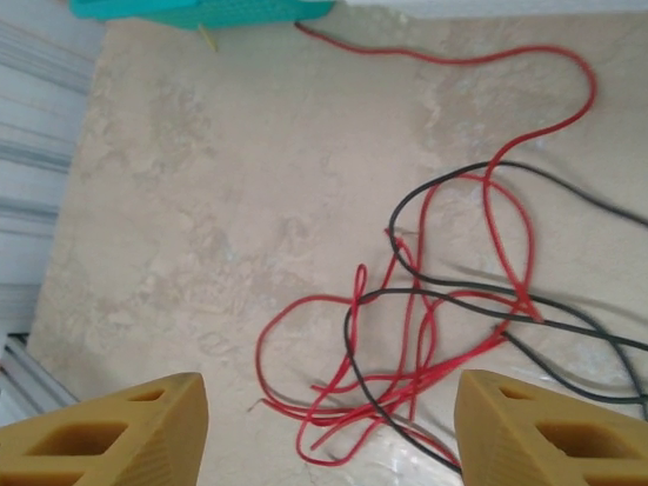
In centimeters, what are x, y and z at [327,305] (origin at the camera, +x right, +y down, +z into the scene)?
(0.3, 4.5, 34.0)

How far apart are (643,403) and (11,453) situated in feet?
0.84

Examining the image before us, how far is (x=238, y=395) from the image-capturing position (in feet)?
1.25

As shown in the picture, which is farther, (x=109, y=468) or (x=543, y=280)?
(x=543, y=280)

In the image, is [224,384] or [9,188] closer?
[224,384]

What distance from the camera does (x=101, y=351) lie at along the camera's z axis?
508mm

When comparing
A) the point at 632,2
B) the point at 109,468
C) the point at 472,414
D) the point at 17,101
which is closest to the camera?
the point at 109,468

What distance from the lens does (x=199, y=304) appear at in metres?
0.42

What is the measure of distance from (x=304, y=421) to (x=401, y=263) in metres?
0.13

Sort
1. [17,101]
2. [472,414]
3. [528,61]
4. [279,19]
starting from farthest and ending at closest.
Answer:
[17,101]
[279,19]
[528,61]
[472,414]

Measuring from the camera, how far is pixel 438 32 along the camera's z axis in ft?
1.01

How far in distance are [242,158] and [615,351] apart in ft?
1.02

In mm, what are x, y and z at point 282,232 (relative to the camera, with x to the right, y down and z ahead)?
(-33, -9, 372)

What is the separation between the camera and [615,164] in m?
0.24

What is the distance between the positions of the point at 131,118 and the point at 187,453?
515 mm

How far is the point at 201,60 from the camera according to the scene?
1.510ft

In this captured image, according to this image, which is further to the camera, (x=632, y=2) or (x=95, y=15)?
(x=95, y=15)

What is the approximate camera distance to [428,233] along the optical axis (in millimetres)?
299

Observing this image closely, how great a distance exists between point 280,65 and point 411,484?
0.33 meters

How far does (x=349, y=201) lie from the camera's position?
1.106 feet

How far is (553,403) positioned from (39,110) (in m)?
0.71

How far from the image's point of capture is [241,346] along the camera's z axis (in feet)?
1.27

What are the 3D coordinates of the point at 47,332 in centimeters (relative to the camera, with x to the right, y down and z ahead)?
(-34.7, 11.2, 58.5)
